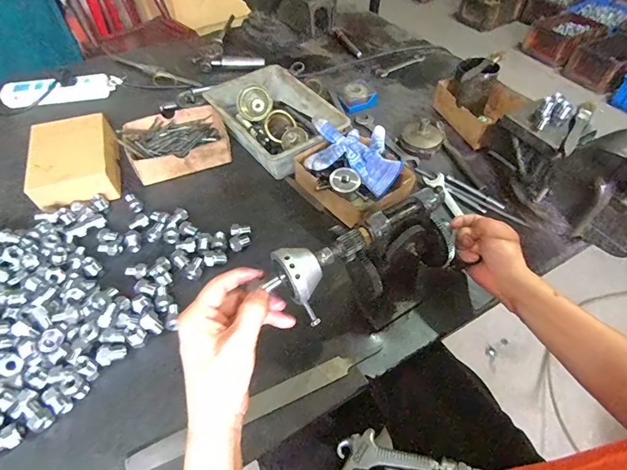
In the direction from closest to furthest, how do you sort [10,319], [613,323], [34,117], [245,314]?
[245,314] < [10,319] < [34,117] < [613,323]

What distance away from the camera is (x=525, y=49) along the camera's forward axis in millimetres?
2267

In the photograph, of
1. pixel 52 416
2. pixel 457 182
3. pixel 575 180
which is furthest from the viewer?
pixel 457 182

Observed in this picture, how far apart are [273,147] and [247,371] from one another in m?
0.493

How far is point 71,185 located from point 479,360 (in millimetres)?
1121

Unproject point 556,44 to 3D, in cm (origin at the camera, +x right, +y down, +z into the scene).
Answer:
(143.9, -112.8, 219.1)

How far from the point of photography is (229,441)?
27.0 centimetres

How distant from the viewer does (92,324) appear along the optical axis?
452mm

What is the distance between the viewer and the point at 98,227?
576 mm

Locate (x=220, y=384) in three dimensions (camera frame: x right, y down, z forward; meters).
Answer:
(-0.069, 0.111, 0.275)

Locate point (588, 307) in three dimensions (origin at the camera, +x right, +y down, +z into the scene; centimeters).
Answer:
(96.5, 25.4, 129.8)

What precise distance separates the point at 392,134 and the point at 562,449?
978 mm

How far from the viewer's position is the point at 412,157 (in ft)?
2.252

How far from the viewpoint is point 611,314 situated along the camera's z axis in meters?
1.268

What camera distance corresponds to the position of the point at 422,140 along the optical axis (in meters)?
0.685

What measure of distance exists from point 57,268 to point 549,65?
8.694 ft

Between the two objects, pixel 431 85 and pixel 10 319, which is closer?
pixel 10 319

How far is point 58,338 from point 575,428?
1.057 meters

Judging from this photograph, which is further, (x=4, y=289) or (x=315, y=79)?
(x=315, y=79)

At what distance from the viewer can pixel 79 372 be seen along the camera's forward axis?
42.0 cm

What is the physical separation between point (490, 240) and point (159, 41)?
1.735 m

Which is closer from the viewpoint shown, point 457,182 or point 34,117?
point 457,182

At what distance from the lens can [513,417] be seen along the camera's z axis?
1.061m
